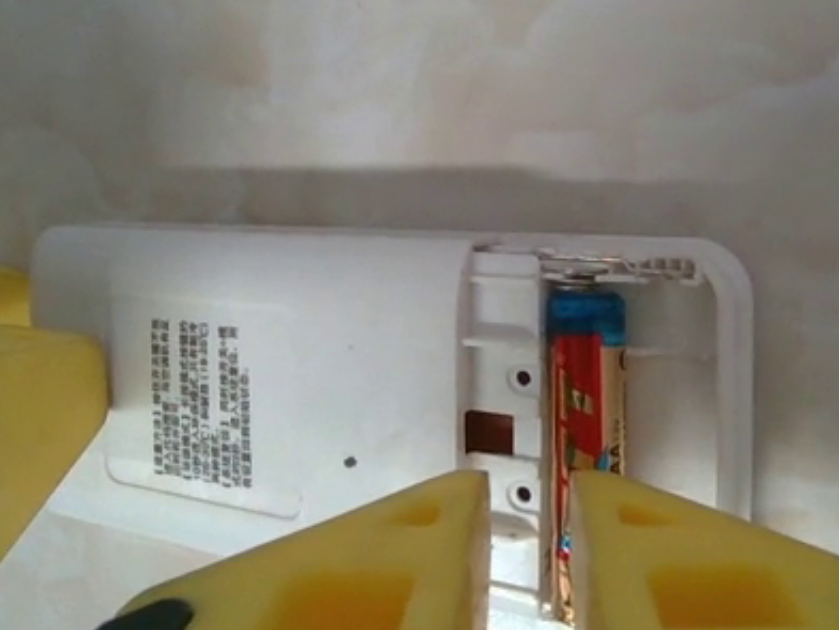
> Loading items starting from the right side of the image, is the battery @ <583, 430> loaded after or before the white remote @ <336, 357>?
Before
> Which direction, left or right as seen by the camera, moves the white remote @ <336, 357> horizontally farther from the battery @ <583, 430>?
Left
